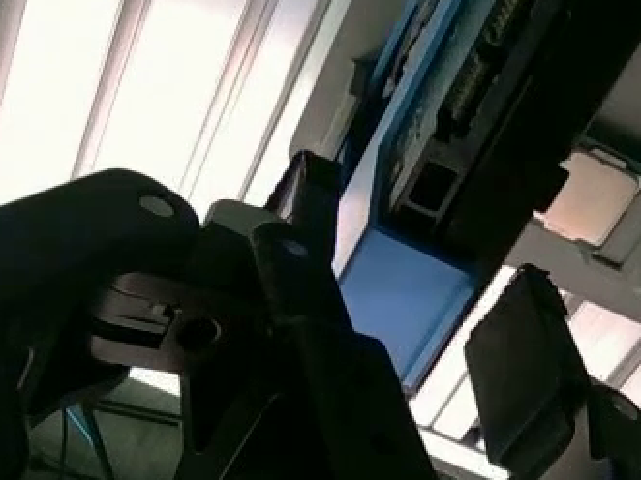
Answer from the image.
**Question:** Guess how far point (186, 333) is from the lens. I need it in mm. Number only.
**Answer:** 103

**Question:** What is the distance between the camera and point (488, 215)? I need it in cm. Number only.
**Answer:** 13.0

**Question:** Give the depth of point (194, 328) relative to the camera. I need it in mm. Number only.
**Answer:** 102

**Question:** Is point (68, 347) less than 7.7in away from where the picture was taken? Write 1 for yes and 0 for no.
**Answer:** 1

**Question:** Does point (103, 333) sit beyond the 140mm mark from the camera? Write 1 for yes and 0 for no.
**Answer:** 0

